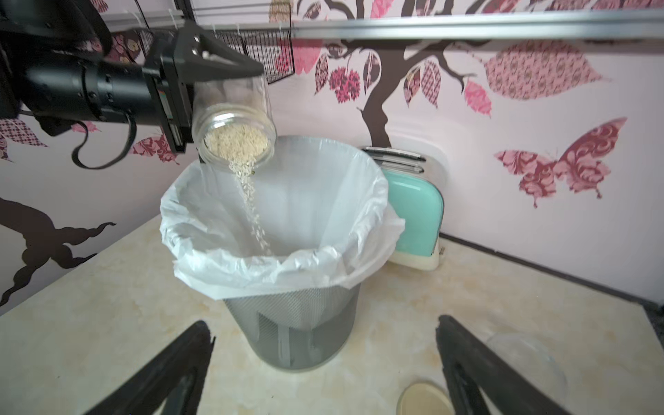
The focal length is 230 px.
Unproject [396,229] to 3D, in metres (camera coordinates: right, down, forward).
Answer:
(0.098, 0.037, 0.314)

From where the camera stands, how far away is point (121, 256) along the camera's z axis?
584 millimetres

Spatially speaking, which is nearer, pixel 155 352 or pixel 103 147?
pixel 155 352

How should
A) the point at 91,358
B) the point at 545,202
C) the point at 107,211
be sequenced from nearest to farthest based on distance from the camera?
the point at 91,358 → the point at 545,202 → the point at 107,211

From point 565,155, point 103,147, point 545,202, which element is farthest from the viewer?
point 103,147

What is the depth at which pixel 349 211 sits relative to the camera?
36.4 cm

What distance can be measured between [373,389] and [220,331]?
287 millimetres

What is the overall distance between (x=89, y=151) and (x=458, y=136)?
2.898ft

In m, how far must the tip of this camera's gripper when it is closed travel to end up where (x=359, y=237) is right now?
0.13

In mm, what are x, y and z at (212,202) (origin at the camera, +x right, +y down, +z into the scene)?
(-155, 4, 327)

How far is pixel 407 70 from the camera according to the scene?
51.2 centimetres

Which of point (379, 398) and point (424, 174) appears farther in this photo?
point (424, 174)

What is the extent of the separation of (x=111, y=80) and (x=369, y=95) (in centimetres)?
49.5

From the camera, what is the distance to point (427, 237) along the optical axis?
0.47 metres

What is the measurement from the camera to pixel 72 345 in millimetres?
427

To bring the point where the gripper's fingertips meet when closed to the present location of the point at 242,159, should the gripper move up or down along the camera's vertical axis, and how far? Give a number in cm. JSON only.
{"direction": "up", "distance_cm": 9.1}

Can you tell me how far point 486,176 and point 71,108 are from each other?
694 mm

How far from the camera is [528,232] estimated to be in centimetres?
55.1

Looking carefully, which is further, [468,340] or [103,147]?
[103,147]

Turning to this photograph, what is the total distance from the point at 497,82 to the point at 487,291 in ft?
1.28

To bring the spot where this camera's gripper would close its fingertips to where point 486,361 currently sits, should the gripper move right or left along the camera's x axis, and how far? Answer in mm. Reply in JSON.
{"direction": "right", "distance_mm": 48}

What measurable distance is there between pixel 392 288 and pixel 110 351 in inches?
21.30

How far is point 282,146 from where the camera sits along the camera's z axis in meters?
0.40

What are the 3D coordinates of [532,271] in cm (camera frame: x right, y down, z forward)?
(45.9, 14.8, 51.1)

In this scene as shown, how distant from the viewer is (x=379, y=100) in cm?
57.0

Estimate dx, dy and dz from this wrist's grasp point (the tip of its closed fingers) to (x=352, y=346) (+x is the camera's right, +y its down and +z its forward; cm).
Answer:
(5.1, 19.1, 31.6)

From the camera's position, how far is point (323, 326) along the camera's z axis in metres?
0.32
